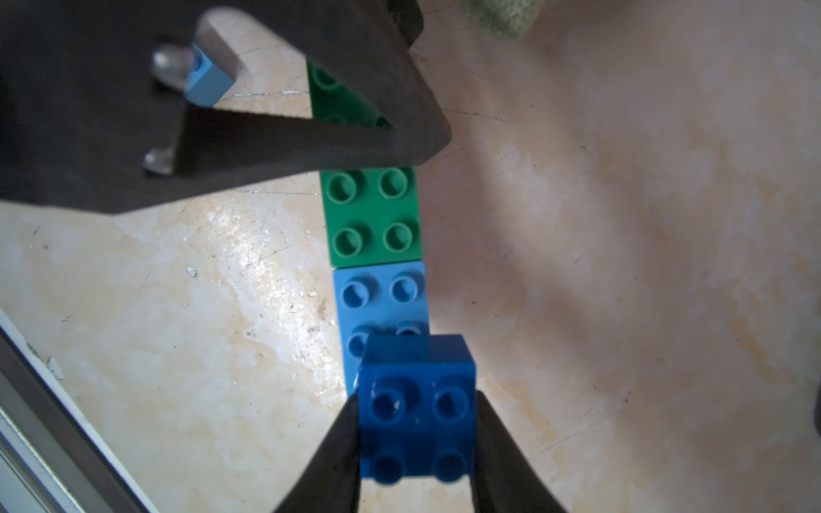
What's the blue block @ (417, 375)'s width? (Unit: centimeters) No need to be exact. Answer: 3
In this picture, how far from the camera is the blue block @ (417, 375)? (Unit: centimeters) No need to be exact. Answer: 8
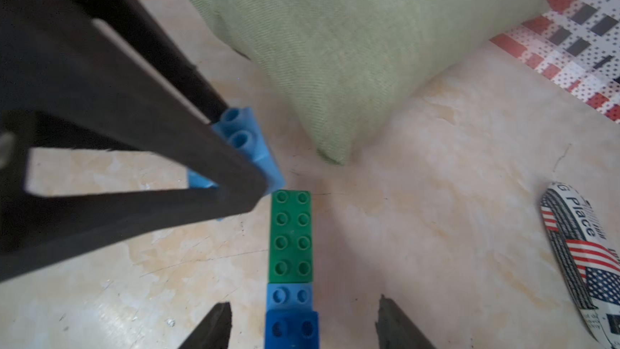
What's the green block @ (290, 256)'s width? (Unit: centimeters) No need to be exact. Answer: 3
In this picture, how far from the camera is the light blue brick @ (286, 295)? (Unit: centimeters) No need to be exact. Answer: 16
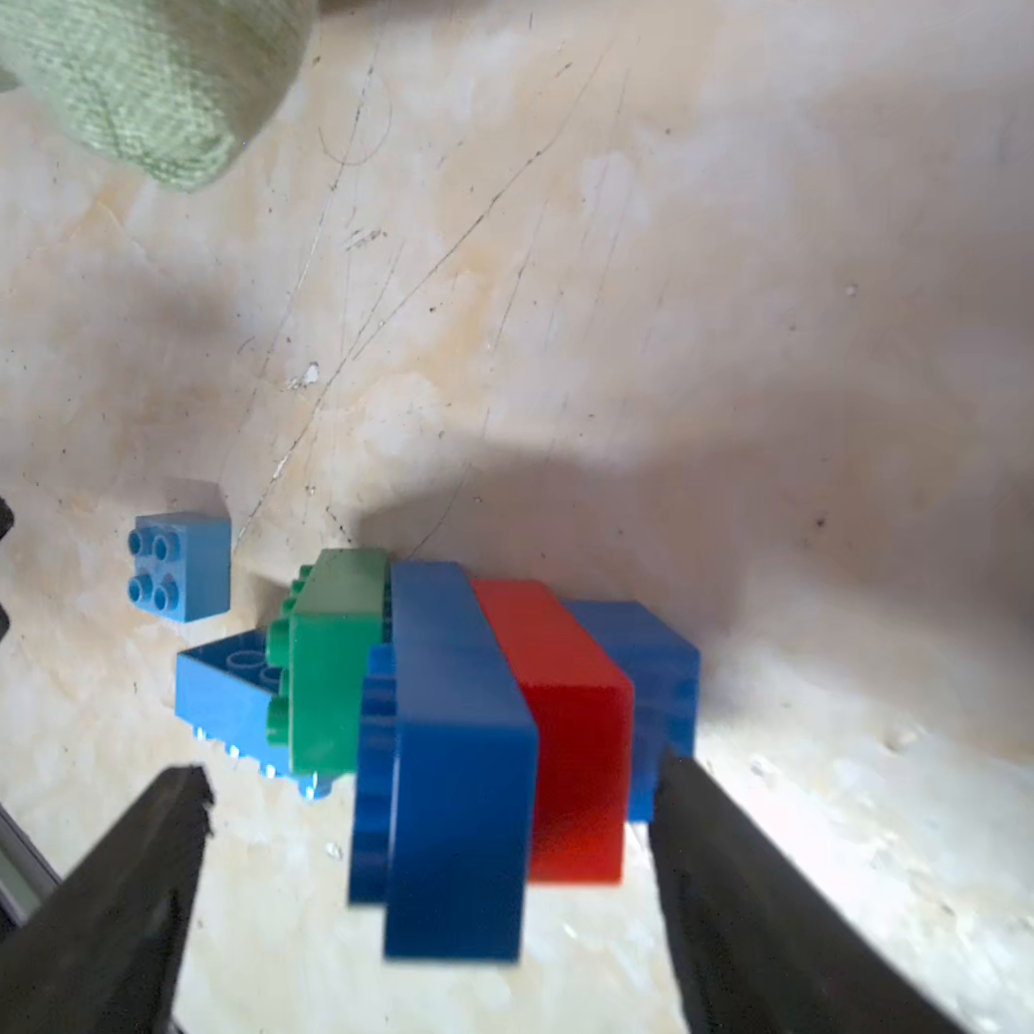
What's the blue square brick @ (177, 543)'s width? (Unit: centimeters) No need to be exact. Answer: 4
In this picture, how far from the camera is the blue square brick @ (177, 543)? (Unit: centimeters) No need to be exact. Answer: 23
